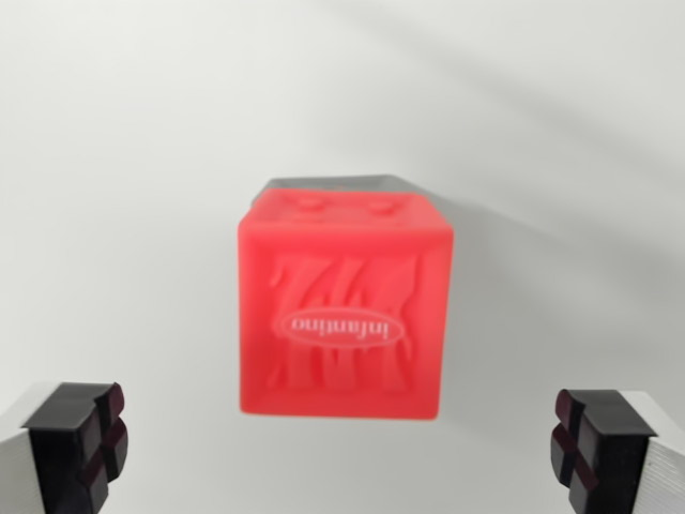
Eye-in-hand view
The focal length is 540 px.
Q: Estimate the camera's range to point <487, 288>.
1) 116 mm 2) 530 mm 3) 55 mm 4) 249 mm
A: 4
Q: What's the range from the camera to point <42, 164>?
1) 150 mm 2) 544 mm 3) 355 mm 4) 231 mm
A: 4
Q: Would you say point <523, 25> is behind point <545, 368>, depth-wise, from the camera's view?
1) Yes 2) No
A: 2
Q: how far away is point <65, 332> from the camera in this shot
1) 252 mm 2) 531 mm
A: 1
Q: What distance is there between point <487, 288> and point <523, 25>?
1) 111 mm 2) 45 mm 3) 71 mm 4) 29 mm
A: 1
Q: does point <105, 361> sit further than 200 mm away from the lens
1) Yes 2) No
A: 1
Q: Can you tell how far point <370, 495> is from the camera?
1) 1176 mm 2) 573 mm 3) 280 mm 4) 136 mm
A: 3
